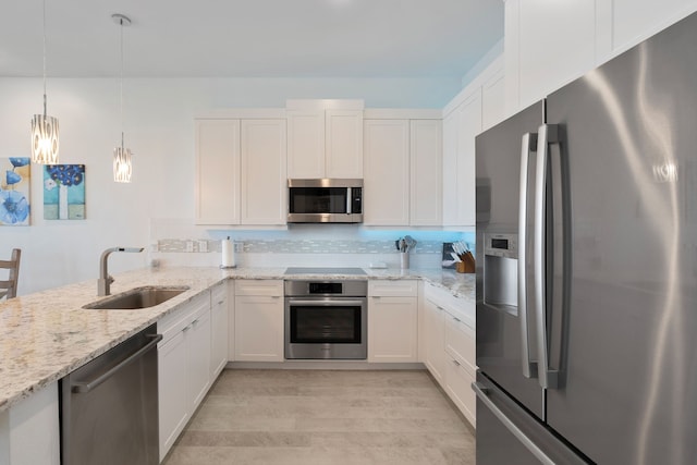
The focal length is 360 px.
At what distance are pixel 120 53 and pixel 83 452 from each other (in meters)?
3.38

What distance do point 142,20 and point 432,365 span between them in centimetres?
355

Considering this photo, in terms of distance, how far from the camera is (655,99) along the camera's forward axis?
0.74 meters

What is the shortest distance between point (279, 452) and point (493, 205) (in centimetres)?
185

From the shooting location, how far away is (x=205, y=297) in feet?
8.63

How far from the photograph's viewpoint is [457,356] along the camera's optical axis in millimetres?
2398

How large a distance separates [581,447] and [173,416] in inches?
77.4

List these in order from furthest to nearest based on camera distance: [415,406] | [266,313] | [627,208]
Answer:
[266,313] → [415,406] → [627,208]

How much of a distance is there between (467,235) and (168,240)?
3136 millimetres

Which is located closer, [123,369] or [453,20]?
[123,369]

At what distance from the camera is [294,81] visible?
12.6ft

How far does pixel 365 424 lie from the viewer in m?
2.41

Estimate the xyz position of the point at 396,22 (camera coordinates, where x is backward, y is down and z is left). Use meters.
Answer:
(-2.77, -1.62, -0.37)

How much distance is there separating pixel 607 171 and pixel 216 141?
3336 mm

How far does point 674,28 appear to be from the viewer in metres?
0.70

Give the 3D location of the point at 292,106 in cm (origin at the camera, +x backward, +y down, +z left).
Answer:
(-348, -122, 54)

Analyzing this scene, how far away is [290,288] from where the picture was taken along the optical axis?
10.7ft

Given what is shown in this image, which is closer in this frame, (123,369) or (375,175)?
(123,369)

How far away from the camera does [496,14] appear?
267 cm

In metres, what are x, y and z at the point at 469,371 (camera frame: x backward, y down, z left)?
(-2.23, 0.86, -0.75)

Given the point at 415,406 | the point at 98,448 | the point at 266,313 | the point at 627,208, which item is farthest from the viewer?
the point at 266,313

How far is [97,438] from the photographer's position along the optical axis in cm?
132

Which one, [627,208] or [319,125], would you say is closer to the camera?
[627,208]
